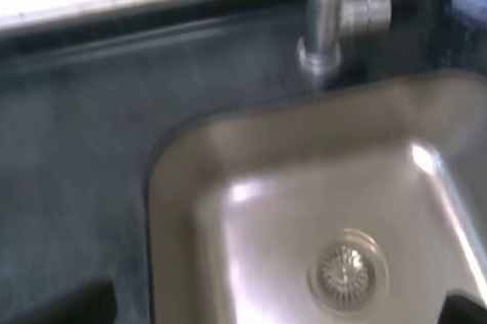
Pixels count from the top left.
forward gap from the fingertips along the gripper's axis to the faucet @ <335, 32>:
28 centimetres
the faucet @ <335, 32> left/right from fingers:
right by 3 centimetres
